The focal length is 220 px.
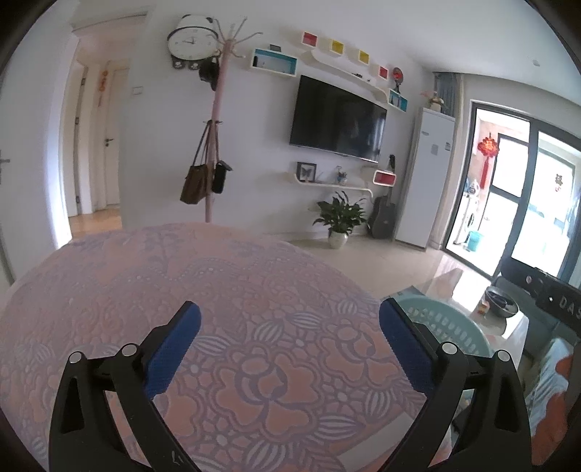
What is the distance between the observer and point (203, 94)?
4.041 ft

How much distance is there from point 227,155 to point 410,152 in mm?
2124

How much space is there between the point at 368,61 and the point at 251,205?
184.9 centimetres

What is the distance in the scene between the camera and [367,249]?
220.0cm

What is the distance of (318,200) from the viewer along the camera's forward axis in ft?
6.772

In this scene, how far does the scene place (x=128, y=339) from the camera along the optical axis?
0.499 feet

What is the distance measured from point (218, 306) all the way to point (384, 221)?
2571 mm

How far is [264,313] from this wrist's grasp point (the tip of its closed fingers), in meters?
0.106

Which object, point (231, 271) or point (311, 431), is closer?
point (311, 431)

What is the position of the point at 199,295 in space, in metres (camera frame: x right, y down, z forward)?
(-0.102, 0.061, 0.232)

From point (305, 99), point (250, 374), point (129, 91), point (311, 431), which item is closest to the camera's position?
point (311, 431)

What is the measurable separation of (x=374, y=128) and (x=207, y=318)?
91.20 inches

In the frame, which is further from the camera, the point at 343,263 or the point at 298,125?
the point at 343,263

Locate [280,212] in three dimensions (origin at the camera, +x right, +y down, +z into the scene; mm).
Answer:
(-90, -244, 1940)

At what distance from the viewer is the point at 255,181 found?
5.632 feet

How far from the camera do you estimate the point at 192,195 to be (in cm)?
125.5

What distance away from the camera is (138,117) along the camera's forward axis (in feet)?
3.603

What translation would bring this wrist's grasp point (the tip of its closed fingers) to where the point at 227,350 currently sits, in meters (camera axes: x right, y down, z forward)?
(-0.055, 0.062, 0.044)

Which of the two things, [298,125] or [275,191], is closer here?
[298,125]

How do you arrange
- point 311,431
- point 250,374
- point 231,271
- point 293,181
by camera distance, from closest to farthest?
point 311,431
point 250,374
point 231,271
point 293,181

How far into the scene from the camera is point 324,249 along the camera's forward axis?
2.066m

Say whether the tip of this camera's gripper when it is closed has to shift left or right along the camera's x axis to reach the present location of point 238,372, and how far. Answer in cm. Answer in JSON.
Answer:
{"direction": "left", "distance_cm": 4.2}

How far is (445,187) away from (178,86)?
289.5 centimetres

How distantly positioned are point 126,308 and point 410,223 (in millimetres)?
2744

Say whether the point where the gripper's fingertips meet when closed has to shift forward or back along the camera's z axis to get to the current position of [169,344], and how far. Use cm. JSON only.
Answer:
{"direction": "back", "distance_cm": 5.9}

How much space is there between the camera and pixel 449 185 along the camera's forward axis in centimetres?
223.1

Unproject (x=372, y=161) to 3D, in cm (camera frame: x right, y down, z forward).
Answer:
(85.3, -82.1, 212.3)
